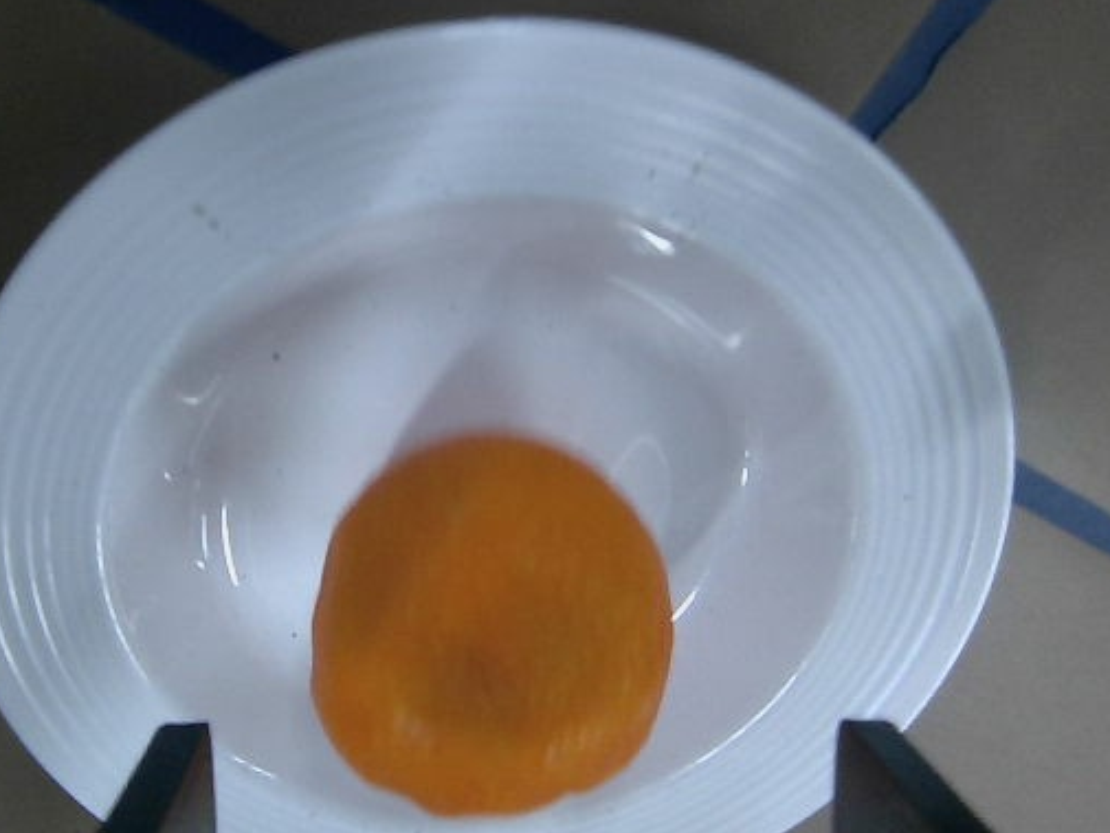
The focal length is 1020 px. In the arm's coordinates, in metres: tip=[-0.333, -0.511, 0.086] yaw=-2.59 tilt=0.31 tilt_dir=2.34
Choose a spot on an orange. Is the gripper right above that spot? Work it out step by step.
Orange: pixel (495, 620)
Where the gripper would land: (481, 580)
Gap right in the picture: about 0.002 m
Gap up in the picture: about -0.006 m
Picture right, in the arm's axes = (cos(yaw), sin(yaw)) = (cos(-2.59), sin(-2.59)) = (-0.852, -0.524)
Picture up, in the arm's axes = (-sin(yaw), cos(yaw)) = (0.524, -0.852)
Move = gap right * picture right + gap up * picture up = 0.002 * (-0.852, -0.524) + (-0.006) * (0.524, -0.852) = (-0.005, 0.004) m
New position = tip + move = (-0.333, -0.511) + (-0.005, 0.004) = (-0.338, -0.507) m
Distance to move = sqrt((-0.005)^2 + 0.004^2) = 0.006 m
Lined up (within 0.02 m)? 0.006 < 0.02, so yes
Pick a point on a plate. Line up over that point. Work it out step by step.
Plate: pixel (592, 238)
Where the gripper would land: (481, 580)
Gap right in the picture: about 0.025 m
Gap up in the picture: about 0.063 m
Picture right, in the arm's axes = (cos(yaw), sin(yaw)) = (cos(-2.59), sin(-2.59)) = (-0.852, -0.524)
Picture up, in the arm's axes = (-sin(yaw), cos(yaw)) = (0.524, -0.852)
Move = gap right * picture right + gap up * picture up = 0.025 * (-0.852, -0.524) + 0.063 * (0.524, -0.852) = (0.012, -0.067) m
New position = tip + move = (-0.333, -0.511) + (0.012, -0.067) = (-0.321, -0.578) m
Distance to move = sqrt(0.012^2 + (-0.067)^2) = 0.068 m
Lined up to begin with (within 0.02 m)? 0.068 >= 0.02, so no
